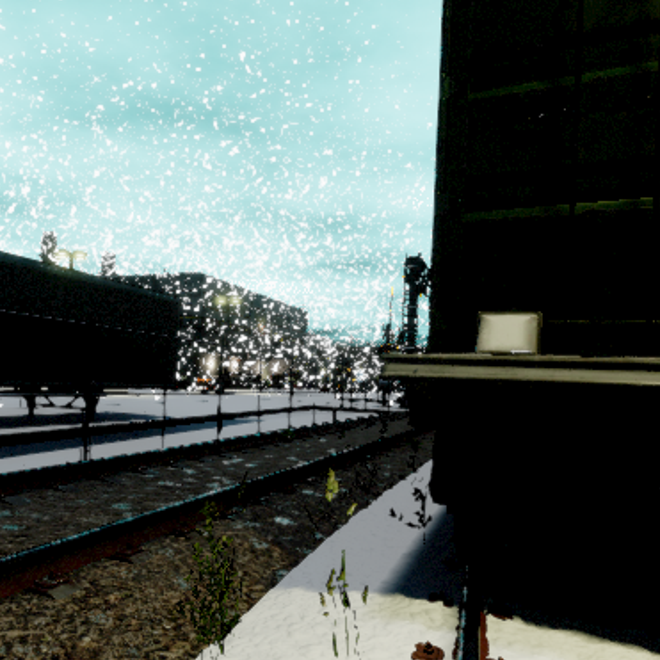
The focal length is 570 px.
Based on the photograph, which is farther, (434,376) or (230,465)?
(230,465)

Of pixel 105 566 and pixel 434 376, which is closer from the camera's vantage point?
pixel 434 376

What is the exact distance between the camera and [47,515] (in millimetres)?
4587

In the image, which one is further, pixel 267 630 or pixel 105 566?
pixel 105 566

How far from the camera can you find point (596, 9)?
3.51m

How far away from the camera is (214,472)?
24.5 feet

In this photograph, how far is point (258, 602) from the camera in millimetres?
3318

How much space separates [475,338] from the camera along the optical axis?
332 cm

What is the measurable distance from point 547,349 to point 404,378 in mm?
840

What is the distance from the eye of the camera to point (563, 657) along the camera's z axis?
109 inches

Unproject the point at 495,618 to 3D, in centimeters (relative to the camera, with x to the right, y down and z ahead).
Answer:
(86, 156, 313)

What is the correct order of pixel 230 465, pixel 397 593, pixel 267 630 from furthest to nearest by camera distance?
pixel 230 465, pixel 397 593, pixel 267 630

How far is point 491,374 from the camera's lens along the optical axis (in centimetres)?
299

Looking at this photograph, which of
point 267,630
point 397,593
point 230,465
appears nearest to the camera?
point 267,630

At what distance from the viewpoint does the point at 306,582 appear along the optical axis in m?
3.67

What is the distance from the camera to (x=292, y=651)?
259 cm

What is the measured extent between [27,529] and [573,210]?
4.37 m

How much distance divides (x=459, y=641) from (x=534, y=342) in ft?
4.81

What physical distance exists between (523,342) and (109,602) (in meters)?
2.63

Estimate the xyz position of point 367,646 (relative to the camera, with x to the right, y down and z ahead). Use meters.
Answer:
(0.16, 1.50, 2.63)

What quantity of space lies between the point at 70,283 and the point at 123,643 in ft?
38.8

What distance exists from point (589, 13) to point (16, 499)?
18.6ft

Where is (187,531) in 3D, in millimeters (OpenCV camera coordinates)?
(-1134, 1598, 4251)
